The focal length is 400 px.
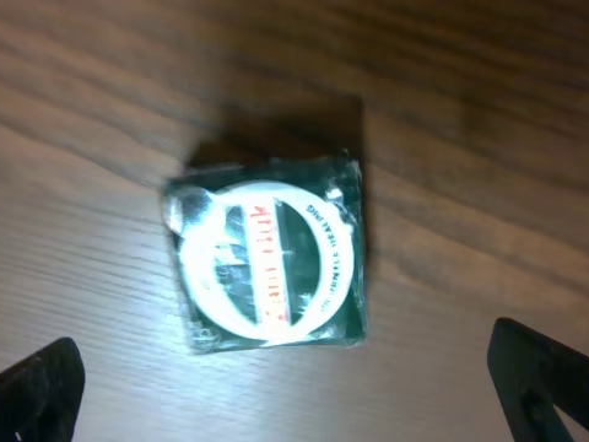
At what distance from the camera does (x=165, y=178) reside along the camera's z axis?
146 mm

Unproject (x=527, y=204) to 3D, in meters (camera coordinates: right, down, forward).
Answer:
(0.086, -0.006, 0.151)

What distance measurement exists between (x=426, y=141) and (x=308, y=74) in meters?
0.048

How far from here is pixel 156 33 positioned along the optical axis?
0.434 feet

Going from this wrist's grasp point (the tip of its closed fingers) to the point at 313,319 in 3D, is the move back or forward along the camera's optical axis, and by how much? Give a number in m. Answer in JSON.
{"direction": "forward", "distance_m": 0.039}

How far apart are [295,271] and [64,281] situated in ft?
0.321

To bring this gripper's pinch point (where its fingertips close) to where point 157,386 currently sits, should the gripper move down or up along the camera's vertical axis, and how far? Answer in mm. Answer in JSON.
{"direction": "down", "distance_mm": 38}

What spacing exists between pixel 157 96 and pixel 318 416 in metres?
0.148

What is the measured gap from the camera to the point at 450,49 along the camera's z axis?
136mm

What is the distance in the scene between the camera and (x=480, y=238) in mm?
154

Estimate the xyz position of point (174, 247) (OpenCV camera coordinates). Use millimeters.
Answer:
(-39, 9, 127)

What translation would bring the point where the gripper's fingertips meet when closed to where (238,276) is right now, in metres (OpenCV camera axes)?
(-0.013, -0.016, 0.035)

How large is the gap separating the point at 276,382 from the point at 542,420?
0.357ft

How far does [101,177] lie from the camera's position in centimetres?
14.5

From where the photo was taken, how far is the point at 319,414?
0.176 metres

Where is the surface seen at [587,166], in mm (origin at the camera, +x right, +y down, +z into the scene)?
(105, -20, 148)

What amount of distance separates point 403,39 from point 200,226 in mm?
91

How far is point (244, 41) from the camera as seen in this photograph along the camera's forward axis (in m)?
0.134

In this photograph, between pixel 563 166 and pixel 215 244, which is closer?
pixel 215 244

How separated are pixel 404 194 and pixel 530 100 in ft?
0.174

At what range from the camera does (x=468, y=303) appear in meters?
0.162

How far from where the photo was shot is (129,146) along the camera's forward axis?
142mm

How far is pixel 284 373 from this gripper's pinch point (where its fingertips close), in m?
0.081

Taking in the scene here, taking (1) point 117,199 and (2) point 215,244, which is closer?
(2) point 215,244
